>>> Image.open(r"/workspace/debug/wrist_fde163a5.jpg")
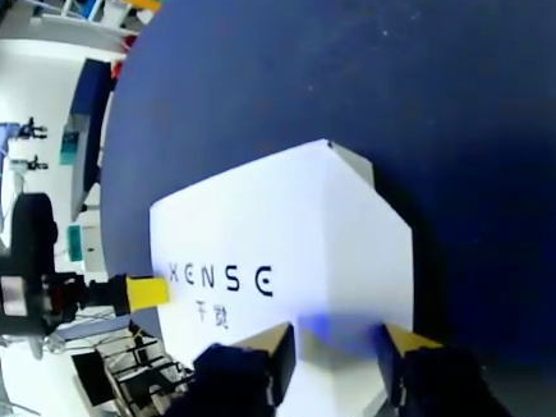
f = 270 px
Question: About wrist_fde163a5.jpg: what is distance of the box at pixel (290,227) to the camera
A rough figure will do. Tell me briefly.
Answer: Somewhere near 5 inches.

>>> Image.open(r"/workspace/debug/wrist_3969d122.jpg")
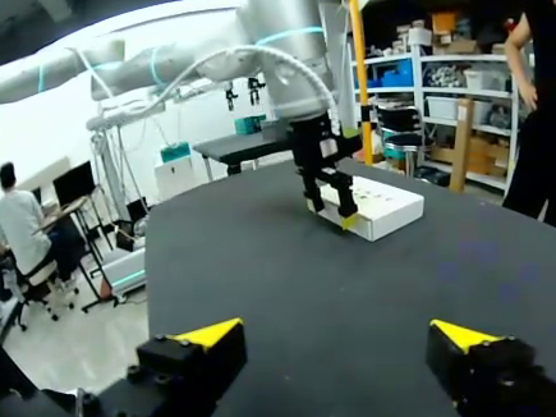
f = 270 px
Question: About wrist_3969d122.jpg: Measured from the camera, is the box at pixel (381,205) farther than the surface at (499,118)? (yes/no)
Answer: No

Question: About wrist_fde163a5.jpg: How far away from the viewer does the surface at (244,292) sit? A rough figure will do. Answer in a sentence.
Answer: It's about 5 inches away.

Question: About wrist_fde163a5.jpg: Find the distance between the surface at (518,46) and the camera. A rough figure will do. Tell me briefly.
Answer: Close to 3 inches.

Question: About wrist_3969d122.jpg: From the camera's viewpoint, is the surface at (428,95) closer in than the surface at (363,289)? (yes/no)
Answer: No

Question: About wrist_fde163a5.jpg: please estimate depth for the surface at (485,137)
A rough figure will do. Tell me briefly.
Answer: 4 inches or so.

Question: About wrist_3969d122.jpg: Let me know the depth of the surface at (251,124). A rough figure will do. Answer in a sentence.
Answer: It's about 95 inches away.

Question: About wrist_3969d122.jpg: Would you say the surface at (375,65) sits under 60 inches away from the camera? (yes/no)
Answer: No

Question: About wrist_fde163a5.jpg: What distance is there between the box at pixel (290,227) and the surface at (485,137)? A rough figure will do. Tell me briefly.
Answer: Around 4 inches, point to point.

